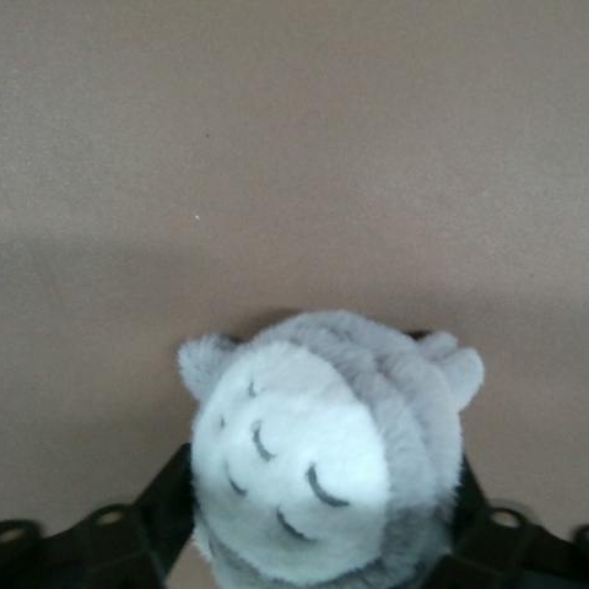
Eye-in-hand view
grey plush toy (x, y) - x=323, y=465
